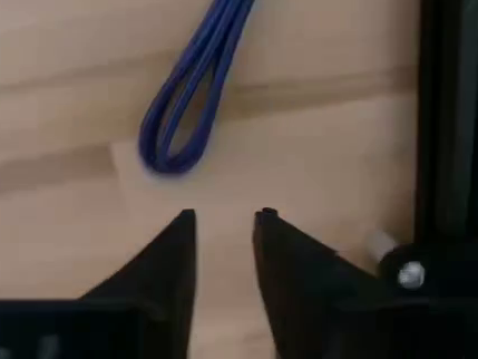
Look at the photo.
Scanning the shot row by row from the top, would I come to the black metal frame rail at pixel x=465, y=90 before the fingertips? yes
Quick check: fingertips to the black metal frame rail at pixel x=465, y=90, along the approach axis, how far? approx. 32 mm
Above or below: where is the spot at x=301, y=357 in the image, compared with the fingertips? below
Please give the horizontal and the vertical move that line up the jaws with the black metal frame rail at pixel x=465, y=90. 85 mm right, 34 mm up
